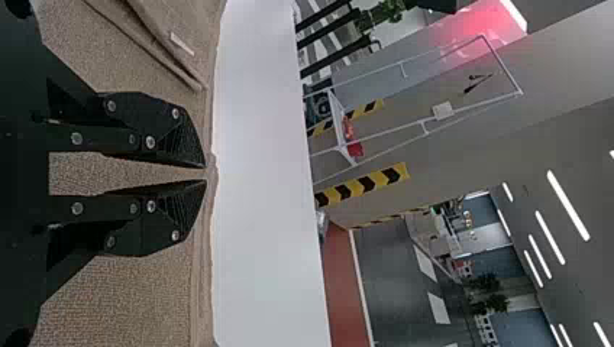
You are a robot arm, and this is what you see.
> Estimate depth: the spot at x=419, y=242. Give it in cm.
That's 716.7 centimetres.
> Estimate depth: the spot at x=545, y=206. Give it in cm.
That's 709.0 centimetres.
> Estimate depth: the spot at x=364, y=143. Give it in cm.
That's 240.6 centimetres.
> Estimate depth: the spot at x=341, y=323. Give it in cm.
That's 233.6 centimetres.
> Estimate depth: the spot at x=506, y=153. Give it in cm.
That's 214.0 centimetres.
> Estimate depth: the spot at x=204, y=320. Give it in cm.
That's 24.4 centimetres.
